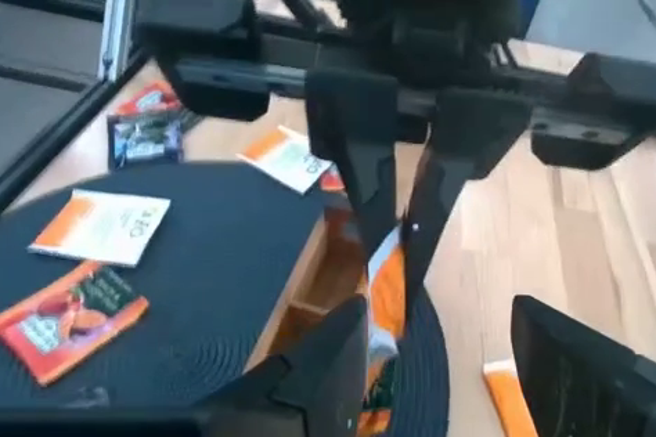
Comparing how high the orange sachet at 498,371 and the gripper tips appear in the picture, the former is lower.
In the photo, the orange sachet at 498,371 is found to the right of the gripper.
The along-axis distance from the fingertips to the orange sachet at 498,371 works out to 18.3 centimeters.
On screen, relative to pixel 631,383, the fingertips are higher.
